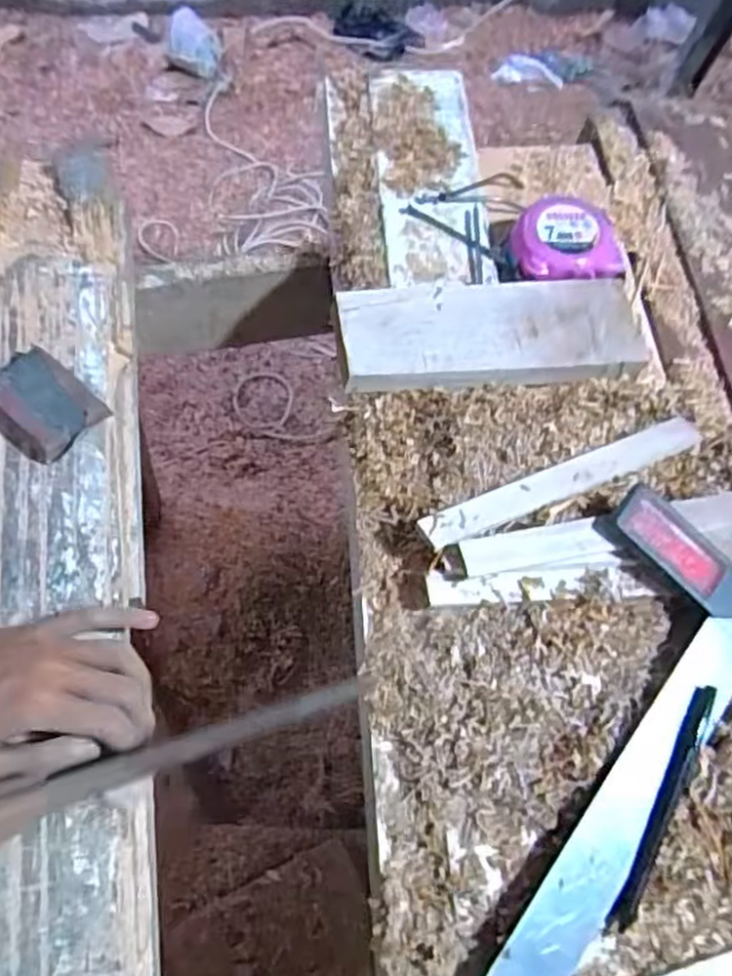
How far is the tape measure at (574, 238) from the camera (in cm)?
56.1
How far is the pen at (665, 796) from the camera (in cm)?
40.0
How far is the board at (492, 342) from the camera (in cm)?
51.8
